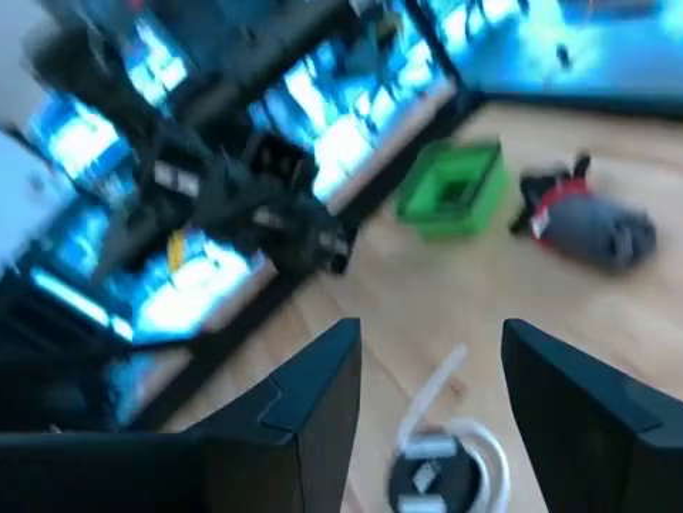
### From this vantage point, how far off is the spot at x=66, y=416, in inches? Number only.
24.5

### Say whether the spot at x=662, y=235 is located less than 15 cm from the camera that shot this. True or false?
false

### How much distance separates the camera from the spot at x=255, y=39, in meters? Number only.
1.102

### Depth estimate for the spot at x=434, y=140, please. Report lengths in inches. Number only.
26.6

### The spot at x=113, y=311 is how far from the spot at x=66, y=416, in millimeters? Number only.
2672

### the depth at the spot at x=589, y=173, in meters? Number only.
0.438

